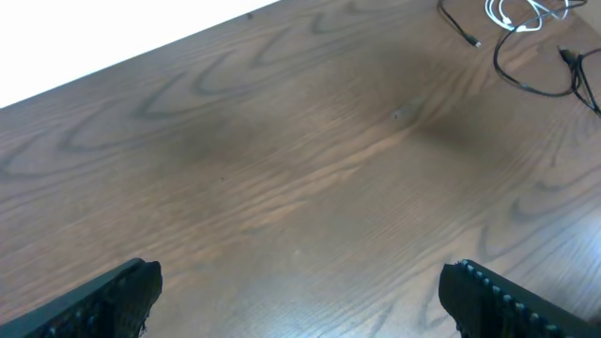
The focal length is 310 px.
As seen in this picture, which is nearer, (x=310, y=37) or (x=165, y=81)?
(x=165, y=81)

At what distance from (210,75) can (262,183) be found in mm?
204

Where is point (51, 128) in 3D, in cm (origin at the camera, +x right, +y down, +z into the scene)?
(-36.5, -6.0, 43.7)

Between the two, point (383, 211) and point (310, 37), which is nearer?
point (383, 211)

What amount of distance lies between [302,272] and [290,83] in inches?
11.94

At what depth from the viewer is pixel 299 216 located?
1.436ft

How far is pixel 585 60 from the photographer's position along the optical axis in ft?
2.033

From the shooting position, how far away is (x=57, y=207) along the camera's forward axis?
40.2cm

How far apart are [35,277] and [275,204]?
30.9 cm

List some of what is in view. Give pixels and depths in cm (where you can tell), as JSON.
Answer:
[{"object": "small white coil", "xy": [523, 14], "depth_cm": 64.6}, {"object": "black cord", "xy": [547, 93]}]

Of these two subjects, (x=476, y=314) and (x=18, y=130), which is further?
(x=18, y=130)

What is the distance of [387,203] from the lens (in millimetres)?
461

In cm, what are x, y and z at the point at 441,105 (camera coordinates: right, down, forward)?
(24.6, -11.3, 53.7)

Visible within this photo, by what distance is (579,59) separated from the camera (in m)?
0.617

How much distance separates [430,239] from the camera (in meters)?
0.451

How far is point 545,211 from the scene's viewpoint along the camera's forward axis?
1.606 ft

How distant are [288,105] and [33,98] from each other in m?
0.381

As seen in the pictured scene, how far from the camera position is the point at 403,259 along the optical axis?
435 millimetres
